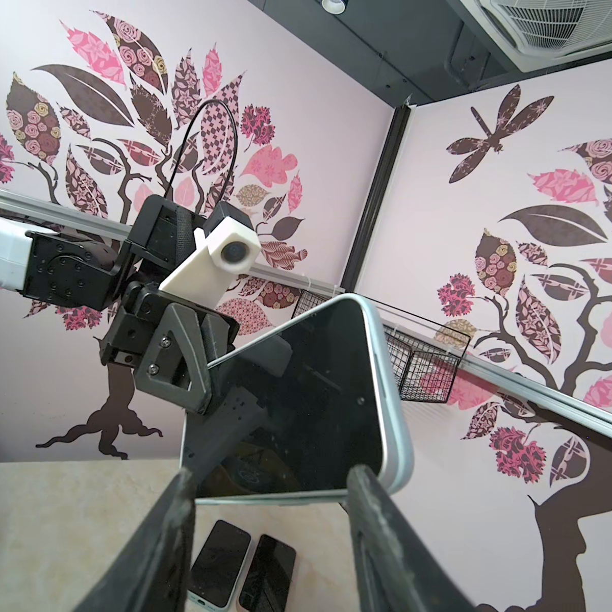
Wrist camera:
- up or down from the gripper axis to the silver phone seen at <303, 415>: down
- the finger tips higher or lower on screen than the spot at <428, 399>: lower
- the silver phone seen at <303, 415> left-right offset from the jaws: right: 1.2 centimetres
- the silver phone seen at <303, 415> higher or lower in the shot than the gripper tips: higher
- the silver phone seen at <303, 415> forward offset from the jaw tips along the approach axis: 4.9 centimetres
